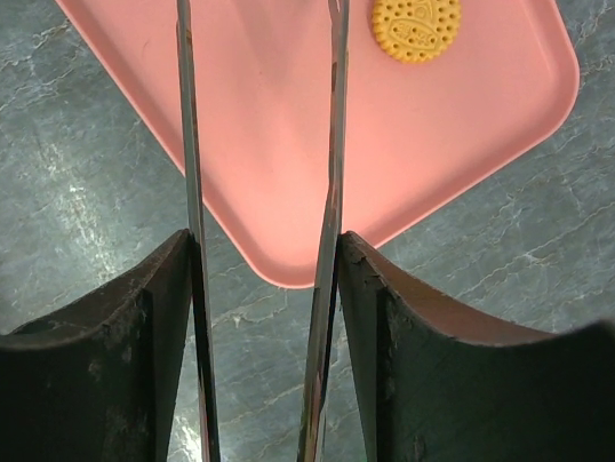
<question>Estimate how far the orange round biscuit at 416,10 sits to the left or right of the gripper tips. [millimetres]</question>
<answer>Right by 81 mm</answer>
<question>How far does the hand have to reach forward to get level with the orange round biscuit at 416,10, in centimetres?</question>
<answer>14.0 cm</answer>
